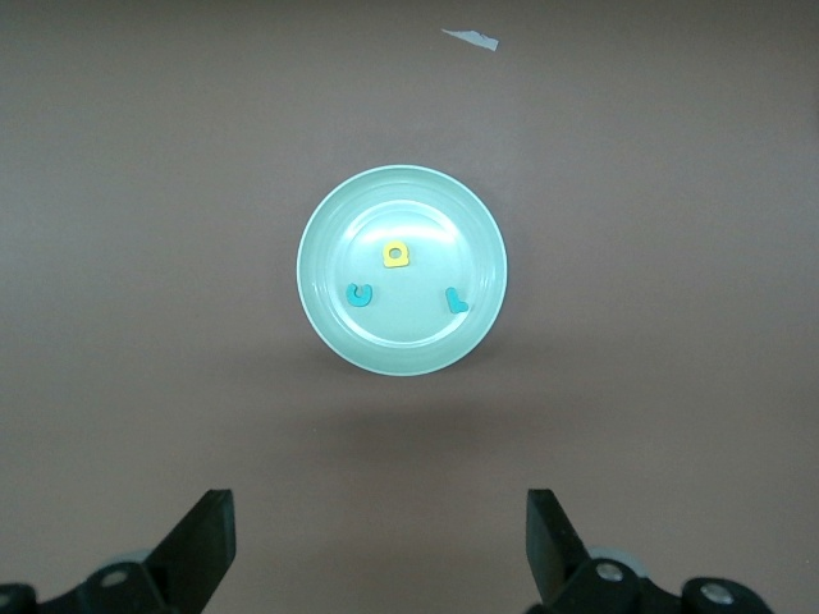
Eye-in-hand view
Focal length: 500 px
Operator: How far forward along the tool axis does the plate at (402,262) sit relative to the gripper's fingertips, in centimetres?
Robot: roughly 32.7 centimetres
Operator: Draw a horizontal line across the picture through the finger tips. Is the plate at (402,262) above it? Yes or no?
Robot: yes
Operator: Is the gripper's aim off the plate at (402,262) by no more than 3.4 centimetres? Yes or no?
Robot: no
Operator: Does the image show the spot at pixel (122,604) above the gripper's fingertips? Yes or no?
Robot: no
